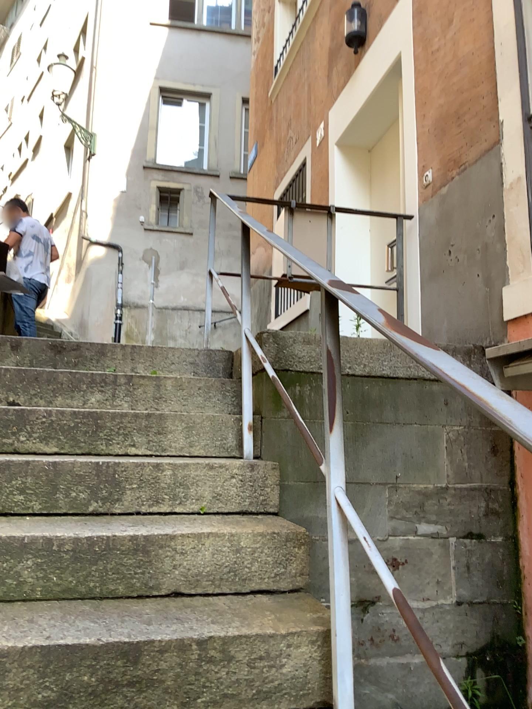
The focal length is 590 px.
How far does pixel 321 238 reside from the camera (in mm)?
3406

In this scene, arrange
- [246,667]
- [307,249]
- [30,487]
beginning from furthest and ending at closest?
[307,249], [30,487], [246,667]

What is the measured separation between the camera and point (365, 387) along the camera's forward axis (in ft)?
7.94

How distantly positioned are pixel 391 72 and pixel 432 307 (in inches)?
73.1

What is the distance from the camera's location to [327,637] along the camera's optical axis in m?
1.32

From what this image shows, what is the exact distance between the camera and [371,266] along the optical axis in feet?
16.1

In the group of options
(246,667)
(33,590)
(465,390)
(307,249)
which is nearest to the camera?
(465,390)

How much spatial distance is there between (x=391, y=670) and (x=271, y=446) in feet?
3.15

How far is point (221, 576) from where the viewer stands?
5.18ft

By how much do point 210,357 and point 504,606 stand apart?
166 cm

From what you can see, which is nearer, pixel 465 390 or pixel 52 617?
pixel 465 390

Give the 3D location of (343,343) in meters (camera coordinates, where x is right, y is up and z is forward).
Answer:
(0.32, 0.04, 2.43)

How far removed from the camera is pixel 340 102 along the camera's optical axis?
467 cm

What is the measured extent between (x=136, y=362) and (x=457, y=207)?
1.80 meters

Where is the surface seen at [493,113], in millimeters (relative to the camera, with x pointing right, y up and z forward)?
(1059, 1120, 2756)

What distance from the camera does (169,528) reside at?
5.24 feet

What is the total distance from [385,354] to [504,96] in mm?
1320

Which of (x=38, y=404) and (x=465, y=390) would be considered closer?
(x=465, y=390)

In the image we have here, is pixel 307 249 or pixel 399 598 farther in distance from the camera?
pixel 307 249

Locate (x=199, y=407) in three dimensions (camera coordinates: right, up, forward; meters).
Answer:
(-0.28, -0.23, 2.45)

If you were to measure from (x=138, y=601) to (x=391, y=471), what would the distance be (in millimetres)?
1247

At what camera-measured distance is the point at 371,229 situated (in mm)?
4988

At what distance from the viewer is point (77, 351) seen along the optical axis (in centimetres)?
269
